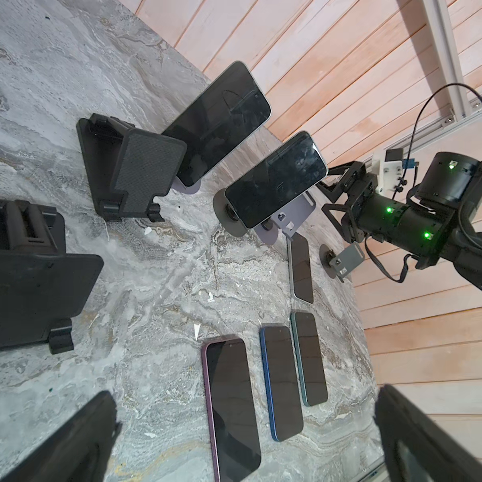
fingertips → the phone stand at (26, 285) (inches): 6
